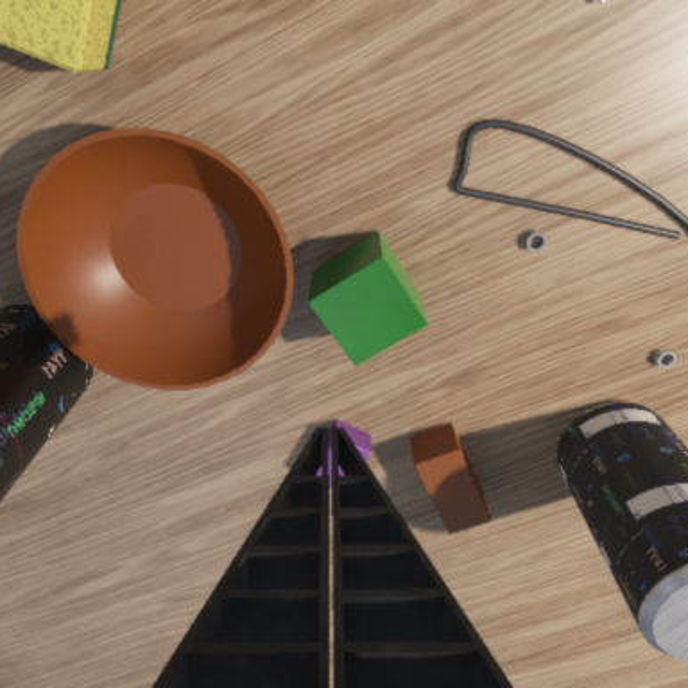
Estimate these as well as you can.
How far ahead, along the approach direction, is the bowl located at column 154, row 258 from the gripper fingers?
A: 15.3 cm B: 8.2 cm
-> A
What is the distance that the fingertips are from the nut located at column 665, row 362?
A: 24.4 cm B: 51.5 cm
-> A
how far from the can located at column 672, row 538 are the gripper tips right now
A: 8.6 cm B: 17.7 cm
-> B
